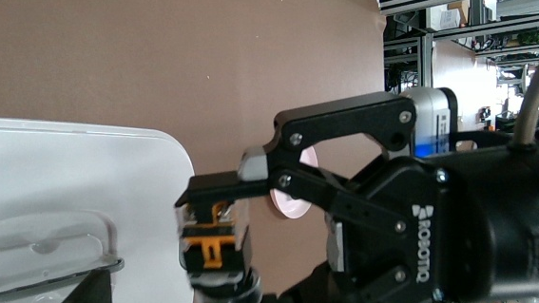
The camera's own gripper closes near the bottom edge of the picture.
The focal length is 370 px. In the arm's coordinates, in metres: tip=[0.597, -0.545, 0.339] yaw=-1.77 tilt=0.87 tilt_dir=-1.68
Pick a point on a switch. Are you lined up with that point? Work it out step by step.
Switch: pixel (215, 255)
Where the gripper would land if lowered straight down: (182, 279)
Offset right in the picture ≈ 0.009 m
Offset up in the picture ≈ 0.012 m
Picture right, in the arm's axes = (cos(yaw), sin(yaw)) = (cos(-1.77), sin(-1.77)) = (-0.198, -0.980)
Picture up, in the arm's axes = (-sin(yaw), cos(yaw)) = (0.980, -0.198)
Move = offset right · picture right + offset up · picture up = 0.009 · (-0.198, -0.980) + 0.012 · (0.980, -0.198) = (0.010, -0.011) m
New position = tip + move = (0.597, -0.545) + (0.010, -0.011) = (0.607, -0.556) m
Distance to move = √(0.010² + (-0.011)²) = 0.015 m
Lined up (within 0.02 m)? 0.015 < 0.02, so yes
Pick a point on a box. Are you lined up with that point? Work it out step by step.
Box: pixel (49, 173)
Where the gripper would land if lowered straight down: (182, 279)
Offset right in the picture ≈ 0.006 m (measured in the arm's xy plane; from this camera angle, the point appears left of the landing spot)
Offset up in the picture ≈ 0.045 m
Picture right, in the arm's axes = (cos(yaw), sin(yaw)) = (cos(-1.77), sin(-1.77)) = (-0.198, -0.980)
Picture up, in the arm's axes = (-sin(yaw), cos(yaw)) = (0.980, -0.198)
Move = offset right · picture right + offset up · picture up = 0.006 · (-0.198, -0.980) + 0.045 · (0.980, -0.198) = (0.043, -0.015) m
New position = tip + move = (0.597, -0.545) + (0.043, -0.015) = (0.640, -0.560) m
Distance to move = √(0.043² + (-0.015)²) = 0.046 m
Lined up (within 0.02 m)? 0.046 ≥ 0.02, so no
